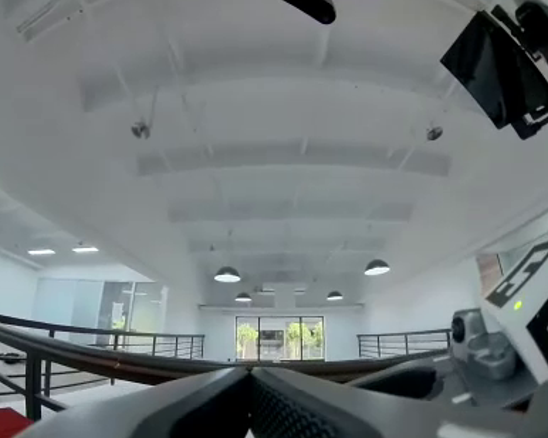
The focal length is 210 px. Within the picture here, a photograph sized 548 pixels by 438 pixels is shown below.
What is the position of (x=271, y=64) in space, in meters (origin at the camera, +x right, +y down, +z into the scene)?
(0.022, -1.616, 2.049)

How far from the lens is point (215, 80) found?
2.088 metres

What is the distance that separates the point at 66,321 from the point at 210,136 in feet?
19.221

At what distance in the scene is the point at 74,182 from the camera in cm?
188.1

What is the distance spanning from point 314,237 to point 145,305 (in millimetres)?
4505

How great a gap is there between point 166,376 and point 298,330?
6.331 meters

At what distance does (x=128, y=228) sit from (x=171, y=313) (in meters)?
2.759

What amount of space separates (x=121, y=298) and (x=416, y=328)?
282.01 inches

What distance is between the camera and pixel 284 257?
5.734m

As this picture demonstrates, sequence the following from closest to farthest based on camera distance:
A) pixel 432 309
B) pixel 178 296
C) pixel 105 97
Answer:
1. pixel 105 97
2. pixel 432 309
3. pixel 178 296

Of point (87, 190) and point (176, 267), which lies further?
point (176, 267)

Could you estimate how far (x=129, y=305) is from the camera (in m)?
4.200

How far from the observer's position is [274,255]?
568.4 centimetres

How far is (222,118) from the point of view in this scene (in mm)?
2610

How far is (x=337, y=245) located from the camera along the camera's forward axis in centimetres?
532.1

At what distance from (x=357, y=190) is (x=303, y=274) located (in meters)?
3.498

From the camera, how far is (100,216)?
230.8 centimetres

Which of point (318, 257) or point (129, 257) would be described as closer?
point (129, 257)

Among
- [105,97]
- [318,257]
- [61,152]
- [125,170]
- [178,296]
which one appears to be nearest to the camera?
[61,152]

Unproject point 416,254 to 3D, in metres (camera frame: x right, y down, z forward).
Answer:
(3.264, 0.705, 4.487)

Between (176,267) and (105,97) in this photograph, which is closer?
(105,97)

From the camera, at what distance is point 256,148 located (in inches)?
123.40

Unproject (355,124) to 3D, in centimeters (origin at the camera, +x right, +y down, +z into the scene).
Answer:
(111.0, -129.3, 281.5)
